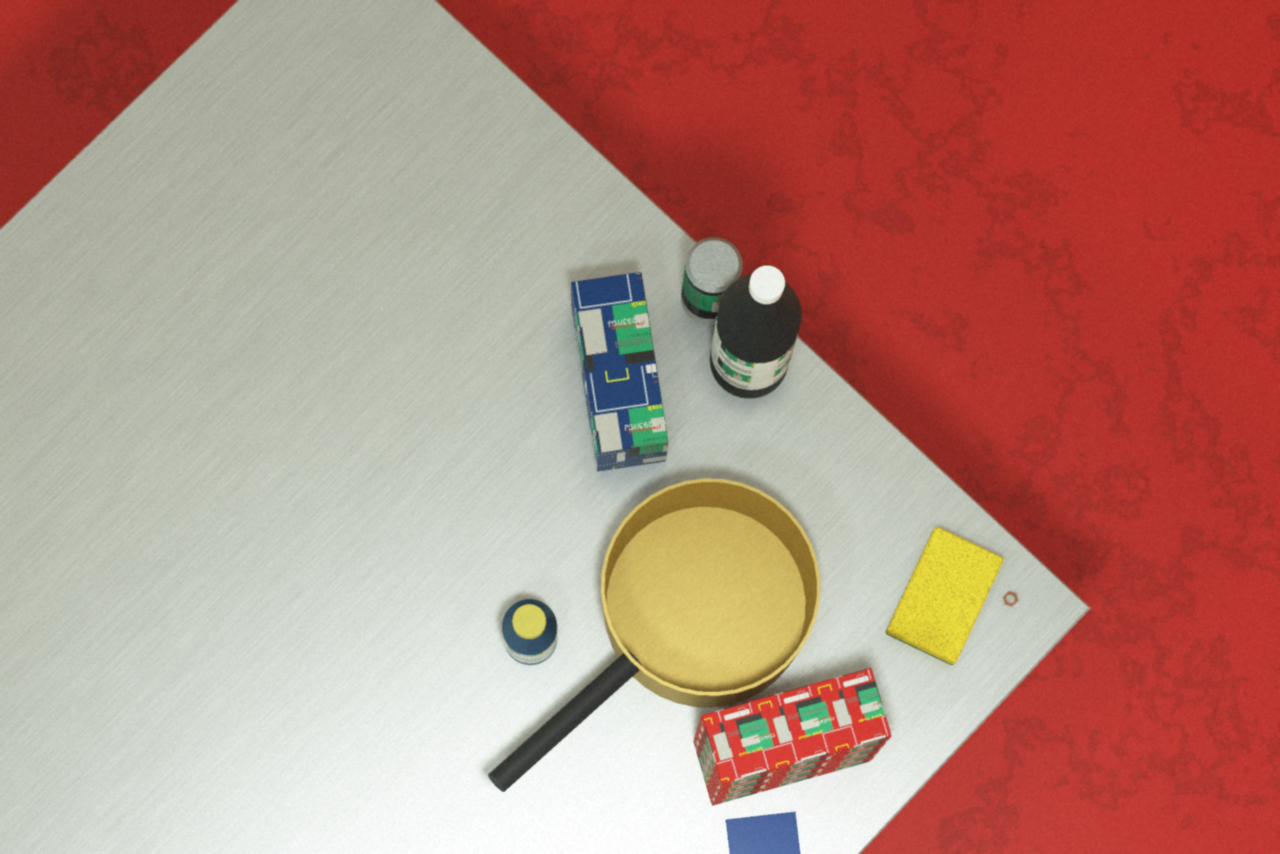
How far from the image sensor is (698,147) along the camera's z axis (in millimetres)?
4039

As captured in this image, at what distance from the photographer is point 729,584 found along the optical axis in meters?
3.158

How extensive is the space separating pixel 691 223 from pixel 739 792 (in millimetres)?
1128

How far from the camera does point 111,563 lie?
3.154m

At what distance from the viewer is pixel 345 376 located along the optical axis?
3195mm

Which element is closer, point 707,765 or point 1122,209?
point 707,765

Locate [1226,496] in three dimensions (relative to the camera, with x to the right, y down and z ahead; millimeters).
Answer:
(695, 82, 3965)

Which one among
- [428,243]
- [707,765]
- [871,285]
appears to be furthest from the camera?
[871,285]

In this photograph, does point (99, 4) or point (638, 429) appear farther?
point (99, 4)

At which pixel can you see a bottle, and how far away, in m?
[530,632], 3.035 m

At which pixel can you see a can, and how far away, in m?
[709, 277], 3.085 m

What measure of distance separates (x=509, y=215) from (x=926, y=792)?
1.017m

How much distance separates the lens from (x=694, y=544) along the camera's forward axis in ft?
10.384

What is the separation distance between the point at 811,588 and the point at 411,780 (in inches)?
16.28

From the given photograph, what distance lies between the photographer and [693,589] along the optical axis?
124.27 inches

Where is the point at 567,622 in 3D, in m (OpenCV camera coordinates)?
(-0.068, 0.184, 3.152)

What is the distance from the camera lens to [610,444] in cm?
309.3

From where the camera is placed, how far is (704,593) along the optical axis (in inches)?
124.24

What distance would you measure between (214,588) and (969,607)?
710 mm
